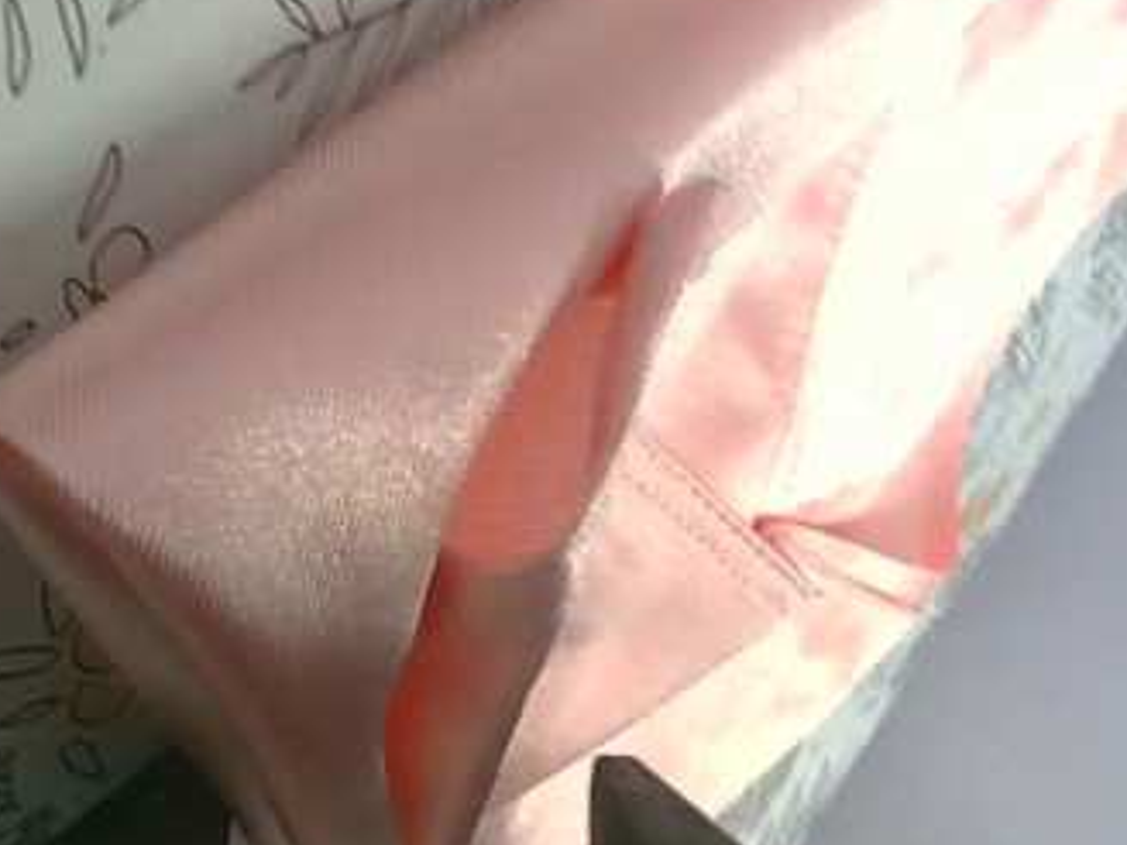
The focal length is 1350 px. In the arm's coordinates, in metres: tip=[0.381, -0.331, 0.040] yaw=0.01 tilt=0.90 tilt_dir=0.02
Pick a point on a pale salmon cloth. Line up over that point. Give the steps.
Pale salmon cloth: pixel (527, 444)
Going straight down, the gripper lands at: (400, 783)
Gap right in the picture ≈ 0.012 m
Gap up in the picture ≈ 0.045 m
Picture right, in the arm's axes = (cos(yaw), sin(yaw)) = (cos(0.01), sin(0.01)) = (1.000, 0.010)
Picture up, in the arm's axes = (-sin(yaw), cos(yaw)) = (-0.010, 1.000)
Move = gap right * picture right + gap up * picture up = 0.012 * (1.000, 0.010) + 0.045 * (-0.010, 1.000) = (0.012, 0.045) m
Goal = tip + move = (0.381, -0.331) + (0.012, 0.045) = (0.393, -0.286) m
Length of the move = sqrt(0.012^2 + 0.045^2) = 0.047 m
Lined up to begin with (within 0.02 m)? 0.047 >= 0.02, so no
